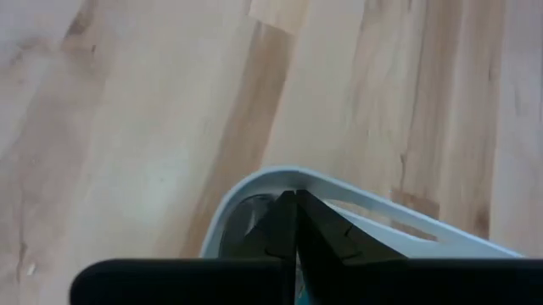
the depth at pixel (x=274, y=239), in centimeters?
6.6

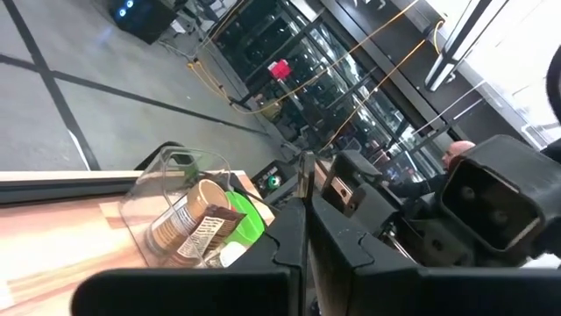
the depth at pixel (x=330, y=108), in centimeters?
438.4

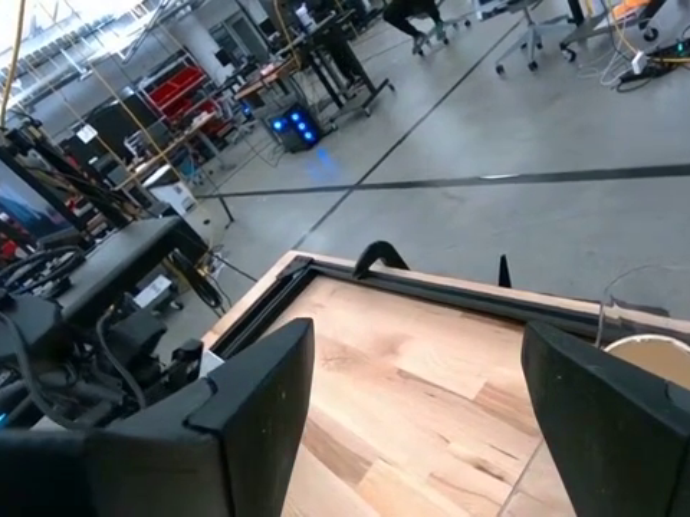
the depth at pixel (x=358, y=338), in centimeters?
62.4

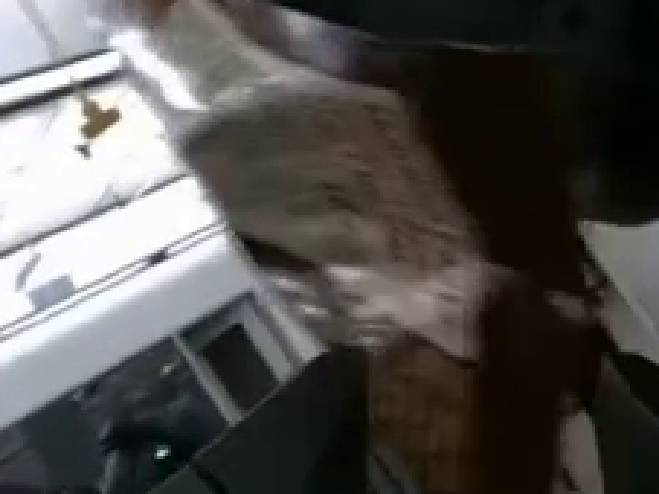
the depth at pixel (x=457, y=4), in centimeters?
15.6

